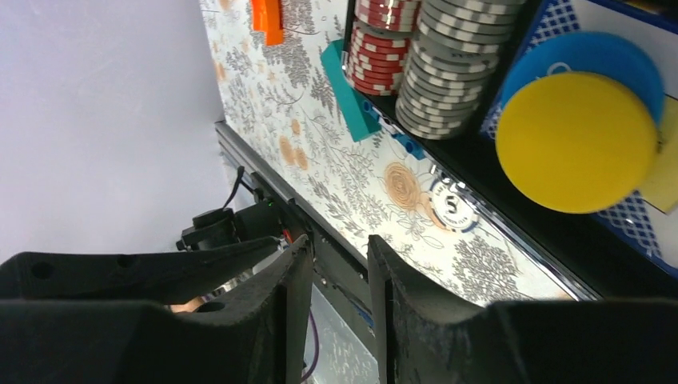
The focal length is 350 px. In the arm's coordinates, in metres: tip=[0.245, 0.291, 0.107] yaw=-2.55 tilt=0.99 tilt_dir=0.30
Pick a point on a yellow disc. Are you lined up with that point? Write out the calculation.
Yellow disc: at (576, 142)
Going straight down, the gripper lands at: (449, 186)
Gap right in the picture ≈ 0.051 m
Gap up in the picture ≈ 0.049 m
Picture right, in the arm's axes = (cos(yaw), sin(yaw)) = (cos(-2.55), sin(-2.55)) = (-0.830, -0.558)
Picture up, in the arm's axes = (-sin(yaw), cos(yaw)) = (0.558, -0.830)
Move = gap right × picture right + gap up × picture up = 0.051 × (-0.830, -0.558) + 0.049 × (0.558, -0.830) = (-0.015, -0.069) m
Target = tip + move = (0.245, 0.291) + (-0.015, -0.069) = (0.230, 0.222) m
Distance to move = √((-0.015)² + (-0.069)²) = 0.071 m
Lined up (within 0.02 m)? 0.071 ≥ 0.02, so no
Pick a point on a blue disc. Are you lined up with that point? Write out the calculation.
Blue disc: at (588, 60)
Going straight down, the gripper lands at: (449, 186)
Gap right in the picture ≈ 0.043 m
Gap up in the picture ≈ 0.073 m
Picture right, in the arm's axes = (cos(yaw), sin(yaw)) = (cos(-2.55), sin(-2.55)) = (-0.830, -0.558)
Picture up, in the arm's axes = (-sin(yaw), cos(yaw)) = (0.558, -0.830)
Move = gap right × picture right + gap up × picture up = 0.043 × (-0.830, -0.558) + 0.073 × (0.558, -0.830) = (0.005, -0.085) m
Target = tip + move = (0.245, 0.291) + (0.005, -0.085) = (0.250, 0.206) m
Distance to move = √(0.005² + (-0.085)²) = 0.085 m
Lined up (within 0.02 m)? 0.085 ≥ 0.02, so no
